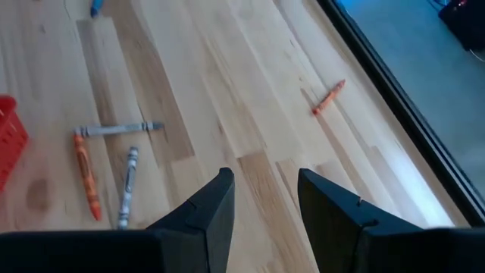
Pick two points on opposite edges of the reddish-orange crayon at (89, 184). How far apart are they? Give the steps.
Real size: about 9.1 cm
Endpoints: (77, 135), (98, 220)
Size in pixels = sqrt((98 - 77)^2 + (220 - 135)^2) = 88 px
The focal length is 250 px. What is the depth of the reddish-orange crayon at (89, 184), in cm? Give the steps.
Depth = focal length * real size / size in pixels = 250 * 9.1 / 88 = 25.9 cm
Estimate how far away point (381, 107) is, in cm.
39.4
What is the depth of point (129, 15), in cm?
34.8
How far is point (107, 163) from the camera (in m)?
0.259
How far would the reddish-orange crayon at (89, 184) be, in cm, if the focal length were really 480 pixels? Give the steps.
Depth = focal length * real size / size in pixels = 480 * 9.1 / 88 = 49.6 cm
